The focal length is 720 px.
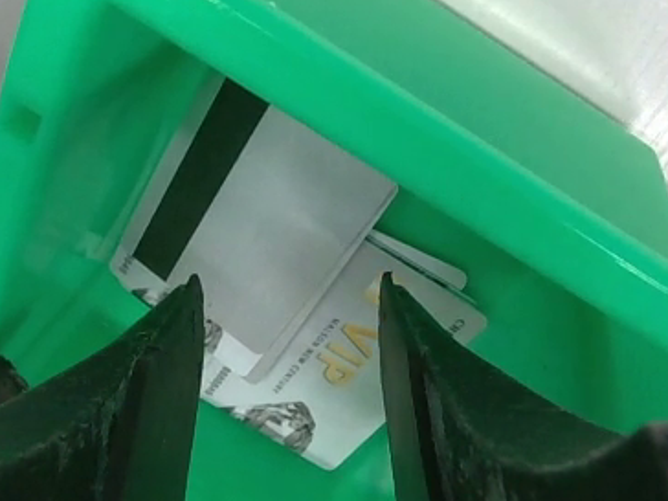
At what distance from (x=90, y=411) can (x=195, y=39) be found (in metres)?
0.047

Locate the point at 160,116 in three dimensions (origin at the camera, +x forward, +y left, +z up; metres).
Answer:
(0.164, 0.040, 0.031)

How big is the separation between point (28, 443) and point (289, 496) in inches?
6.53

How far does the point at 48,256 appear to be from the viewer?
0.143 meters

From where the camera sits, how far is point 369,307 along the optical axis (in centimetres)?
20.0

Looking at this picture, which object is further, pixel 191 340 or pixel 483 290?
pixel 483 290

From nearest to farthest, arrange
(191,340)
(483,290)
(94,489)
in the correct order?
1. (94,489)
2. (191,340)
3. (483,290)

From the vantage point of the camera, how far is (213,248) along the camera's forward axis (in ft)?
0.649

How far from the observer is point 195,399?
0.139 m

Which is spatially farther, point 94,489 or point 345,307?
point 345,307

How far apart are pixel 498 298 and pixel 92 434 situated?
132 millimetres

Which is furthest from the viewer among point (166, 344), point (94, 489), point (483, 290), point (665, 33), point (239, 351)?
point (239, 351)

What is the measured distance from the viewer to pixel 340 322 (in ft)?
0.670

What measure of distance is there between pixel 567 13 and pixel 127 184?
109mm

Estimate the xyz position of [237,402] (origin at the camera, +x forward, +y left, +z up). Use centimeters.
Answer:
(22.7, 3.0, -4.7)

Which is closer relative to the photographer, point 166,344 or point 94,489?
point 94,489

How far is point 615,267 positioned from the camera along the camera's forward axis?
9.6 centimetres

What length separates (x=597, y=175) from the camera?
0.135 m

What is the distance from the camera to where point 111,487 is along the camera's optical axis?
8.5 cm

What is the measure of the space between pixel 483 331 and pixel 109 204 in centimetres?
10.3

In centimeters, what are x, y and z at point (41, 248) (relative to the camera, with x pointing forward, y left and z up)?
(13.4, 5.5, 0.0)

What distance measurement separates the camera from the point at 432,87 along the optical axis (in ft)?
0.412

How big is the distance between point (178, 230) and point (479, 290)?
0.083m
